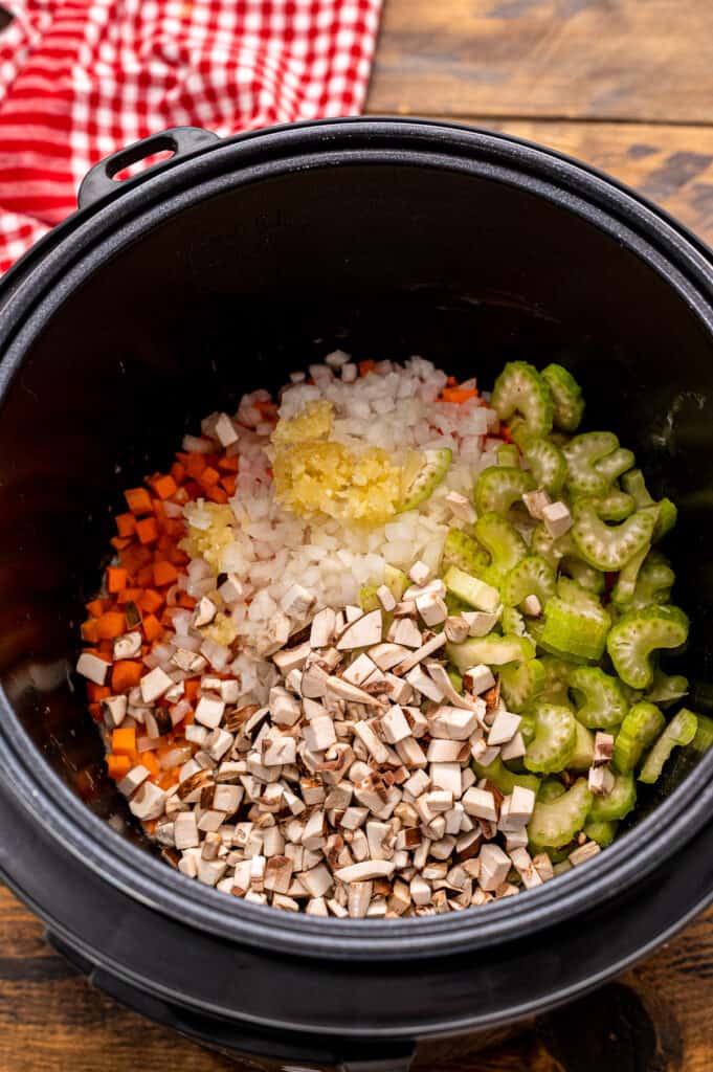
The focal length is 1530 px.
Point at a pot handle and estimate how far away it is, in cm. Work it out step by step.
Pixel: (135, 153)
Edges: (78, 192), (212, 131)
Span in pixels = sqrt((212 - 78)^2 + (192 - 131)^2) = 147 px
True span ≈ 4.8 cm
Depth = focal length * true span / span in pixels = 1530 * 4.8 / 147 = 50.0 cm
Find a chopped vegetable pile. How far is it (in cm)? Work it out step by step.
Pixel: (391, 643)
Edges: (98, 720), (669, 566)
Span in pixels = sqrt((669 - 98)^2 + (720 - 566)^2) = 591 px
True span ≈ 20.3 cm
Depth = focal length * true span / span in pixels = 1530 * 20.3 / 591 = 52.6 cm
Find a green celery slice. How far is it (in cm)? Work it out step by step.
Pixel: (644, 641)
Edges: (617, 672), (676, 607)
Span in pixels = sqrt((676 - 617)^2 + (672 - 607)^2) = 88 px
True span ≈ 2.9 cm
Depth = focal length * true span / span in pixels = 1530 * 2.9 / 88 = 50.4 cm
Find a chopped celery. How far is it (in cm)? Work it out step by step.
Pixel: (610, 536)
Edges: (572, 536), (651, 536)
Span in pixels = 651 - 572 = 79 px
True span ≈ 2.7 cm
Depth = focal length * true span / span in pixels = 1530 * 2.7 / 79 = 52.3 cm
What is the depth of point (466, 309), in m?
0.56
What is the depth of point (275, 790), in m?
0.51
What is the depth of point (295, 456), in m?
0.55
